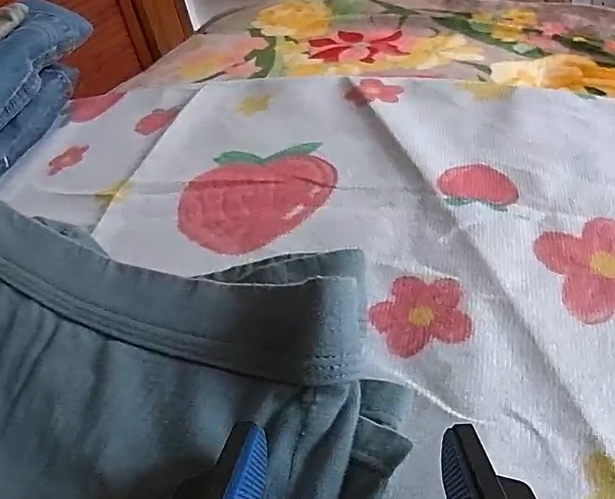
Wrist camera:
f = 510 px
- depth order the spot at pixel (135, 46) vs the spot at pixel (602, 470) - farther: spot at pixel (135, 46)
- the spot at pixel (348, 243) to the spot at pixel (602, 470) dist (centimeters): 12.6
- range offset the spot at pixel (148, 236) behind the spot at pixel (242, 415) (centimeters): 10.3
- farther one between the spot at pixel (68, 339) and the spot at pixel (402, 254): spot at pixel (402, 254)
